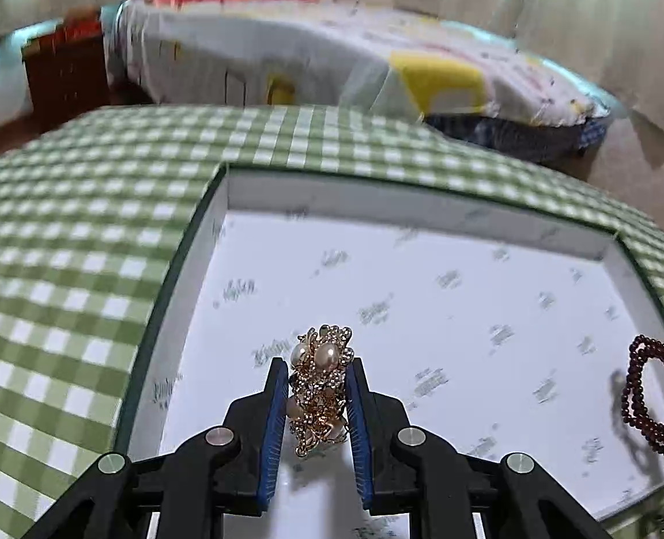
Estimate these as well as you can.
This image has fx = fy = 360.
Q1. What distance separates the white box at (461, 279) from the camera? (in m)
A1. 0.22m, roughly.

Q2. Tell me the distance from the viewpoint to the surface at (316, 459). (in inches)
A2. It's 5in away.

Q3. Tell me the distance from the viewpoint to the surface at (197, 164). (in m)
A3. Somewhere near 0.27m.

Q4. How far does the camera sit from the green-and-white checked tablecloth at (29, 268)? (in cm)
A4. It's 17cm away.

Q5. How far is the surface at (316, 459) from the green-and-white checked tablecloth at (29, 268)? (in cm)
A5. Somewhere around 22cm.

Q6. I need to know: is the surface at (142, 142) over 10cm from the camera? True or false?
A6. True

